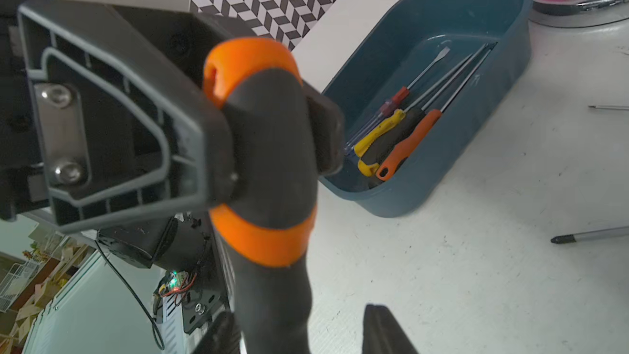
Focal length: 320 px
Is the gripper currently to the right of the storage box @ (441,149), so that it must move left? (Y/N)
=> N
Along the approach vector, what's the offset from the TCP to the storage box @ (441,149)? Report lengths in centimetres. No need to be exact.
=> 17 centimeters
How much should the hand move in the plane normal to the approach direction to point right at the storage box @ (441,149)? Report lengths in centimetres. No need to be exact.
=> right by 13 centimeters, down by 4 centimeters
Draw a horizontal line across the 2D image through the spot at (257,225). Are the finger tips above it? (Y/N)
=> N
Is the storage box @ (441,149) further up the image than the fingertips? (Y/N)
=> Y
